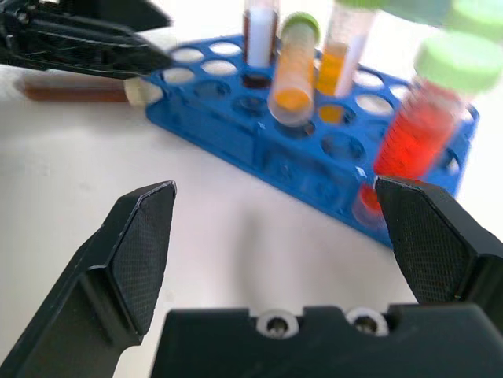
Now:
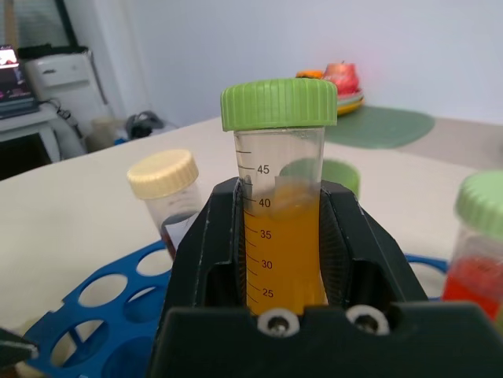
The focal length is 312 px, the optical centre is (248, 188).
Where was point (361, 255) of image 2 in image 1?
on the gripper
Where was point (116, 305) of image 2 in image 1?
[192, 64]
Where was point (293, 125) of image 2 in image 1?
out of view
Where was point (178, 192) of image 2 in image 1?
out of view
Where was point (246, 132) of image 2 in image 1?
out of view
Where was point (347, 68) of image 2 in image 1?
out of view
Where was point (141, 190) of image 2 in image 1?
out of view
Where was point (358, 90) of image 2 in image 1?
out of view
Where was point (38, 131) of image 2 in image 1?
out of view
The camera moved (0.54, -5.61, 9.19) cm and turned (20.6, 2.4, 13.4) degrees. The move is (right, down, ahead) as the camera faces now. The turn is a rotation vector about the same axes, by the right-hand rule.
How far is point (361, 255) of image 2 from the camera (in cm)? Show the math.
Same point in image 1: it moves with the camera, so can't triangulate
Depth by eye ≈ 6.5 cm
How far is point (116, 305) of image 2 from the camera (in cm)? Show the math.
Same point in image 1: (192, 64)
Lens distortion: small
Corrected for the turn = (192, 64) rotated by (-20.6, -2.4, -13.4) degrees = (169, 197)
Shift in y = 197 - 305 = -108 px
Pixels from centre = 197 - 188 = 9 px
Depth = (focal length · move down - pixels from centre · move ahead) / shift = (312 · (-5.61) - 9 · 9.19) / (-108) = (-1750.32 - 82.71) / (-108) = -1833.03 / (-108) = 17.0 cm
